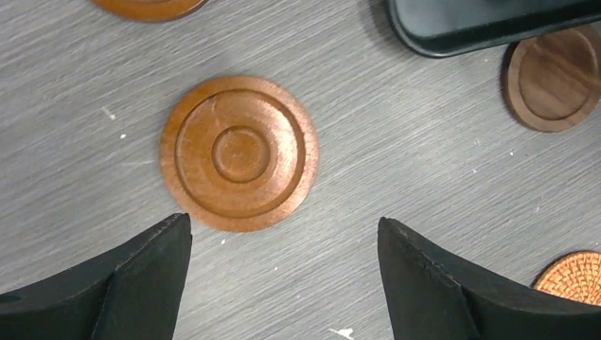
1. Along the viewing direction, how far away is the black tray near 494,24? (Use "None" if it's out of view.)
0.308 m
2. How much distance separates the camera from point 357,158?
0.309 m
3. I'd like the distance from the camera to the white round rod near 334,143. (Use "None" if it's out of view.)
None
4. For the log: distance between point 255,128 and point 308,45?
0.069 m
